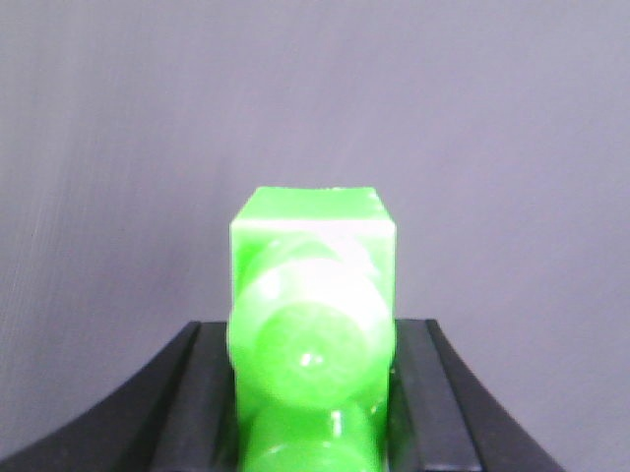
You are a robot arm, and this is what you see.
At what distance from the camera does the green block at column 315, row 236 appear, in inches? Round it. About 4 inches.
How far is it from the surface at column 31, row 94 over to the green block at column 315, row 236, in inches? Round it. About 12 inches.
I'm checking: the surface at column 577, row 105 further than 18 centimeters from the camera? Yep.
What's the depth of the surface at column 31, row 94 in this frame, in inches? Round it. About 13 inches.
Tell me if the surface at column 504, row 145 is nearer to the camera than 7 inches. Nope.
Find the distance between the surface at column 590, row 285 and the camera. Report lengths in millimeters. About 311 millimeters.
